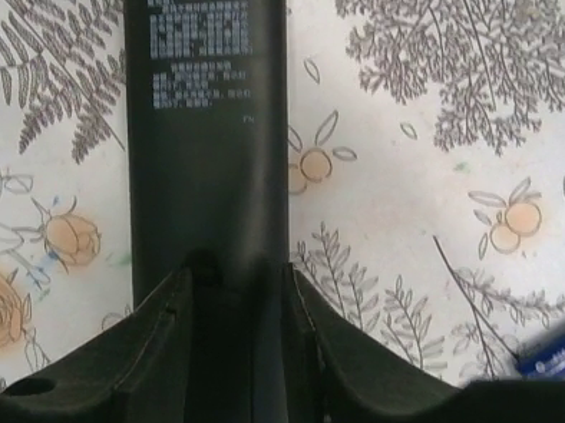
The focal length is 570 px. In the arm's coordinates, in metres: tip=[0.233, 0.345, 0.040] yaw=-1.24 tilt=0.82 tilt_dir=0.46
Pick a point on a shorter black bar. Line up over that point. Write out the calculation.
Shorter black bar: pixel (201, 46)
Going straight down, the gripper lands at: (238, 279)
Offset right in the picture ≈ -0.010 m
Offset up in the picture ≈ 0.064 m
Picture right, in the arm's axes = (cos(yaw), sin(yaw)) = (cos(-1.24), sin(-1.24)) = (0.325, -0.946)
Picture up, in the arm's axes = (-sin(yaw), cos(yaw)) = (0.946, 0.325)
Move = offset right · picture right + offset up · picture up = -0.010 · (0.325, -0.946) + 0.064 · (0.946, 0.325) = (0.057, 0.030) m
New position = tip + move = (0.233, 0.345) + (0.057, 0.030) = (0.290, 0.375) m
Distance to move = √(0.057² + 0.030²) = 0.064 m
Already lined up (within 0.02 m)? 0.064 ≥ 0.02, so no
